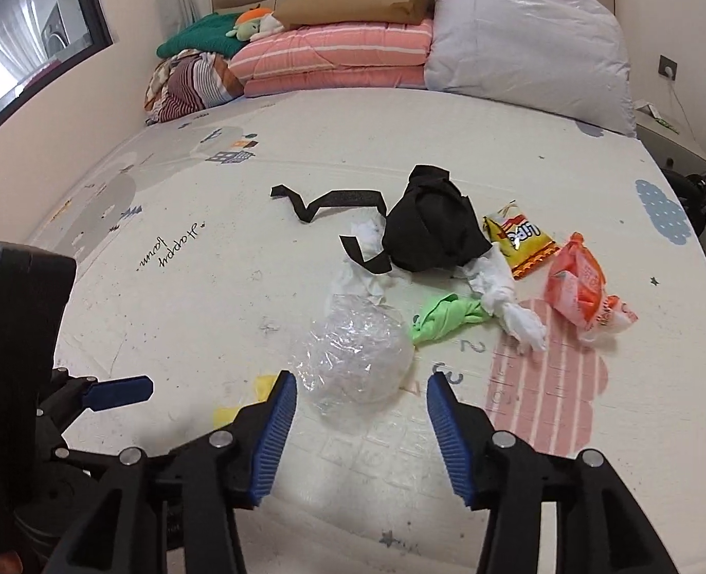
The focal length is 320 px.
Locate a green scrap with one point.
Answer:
[444, 319]

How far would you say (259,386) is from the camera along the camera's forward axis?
0.789 ft

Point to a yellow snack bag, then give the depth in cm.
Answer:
(519, 242), 27.6 cm

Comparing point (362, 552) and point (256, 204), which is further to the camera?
point (256, 204)

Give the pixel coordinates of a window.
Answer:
(12,57)

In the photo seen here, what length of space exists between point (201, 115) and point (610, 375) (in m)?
1.168

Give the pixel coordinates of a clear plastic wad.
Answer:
[357,363]

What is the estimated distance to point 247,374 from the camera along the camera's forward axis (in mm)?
253

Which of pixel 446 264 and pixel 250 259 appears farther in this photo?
pixel 250 259

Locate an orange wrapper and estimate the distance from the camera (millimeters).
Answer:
(580, 288), 203 millimeters

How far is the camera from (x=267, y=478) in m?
0.075

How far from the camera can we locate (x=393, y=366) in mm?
205

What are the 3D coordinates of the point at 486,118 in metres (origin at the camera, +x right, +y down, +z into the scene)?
(0.253, -0.327, 0.506)

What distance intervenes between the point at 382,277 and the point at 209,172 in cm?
40.3

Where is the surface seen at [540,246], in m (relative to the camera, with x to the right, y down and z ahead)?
(0.186, -0.042, 0.275)

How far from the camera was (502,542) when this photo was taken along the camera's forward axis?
0.139 ft

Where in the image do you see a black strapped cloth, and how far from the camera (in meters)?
(434,232), 0.249 meters

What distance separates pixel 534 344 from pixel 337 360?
14.6 cm

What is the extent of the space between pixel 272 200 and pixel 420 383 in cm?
30.5

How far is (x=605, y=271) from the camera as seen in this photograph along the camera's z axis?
260 mm

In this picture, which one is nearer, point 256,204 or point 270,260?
point 270,260

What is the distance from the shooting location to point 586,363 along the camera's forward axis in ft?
0.688

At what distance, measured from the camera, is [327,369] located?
198mm
